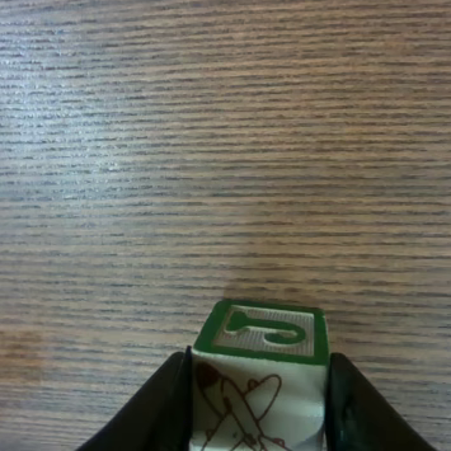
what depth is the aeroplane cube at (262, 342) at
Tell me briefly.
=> The distance between the lens and the aeroplane cube at (262, 342) is 4 inches.
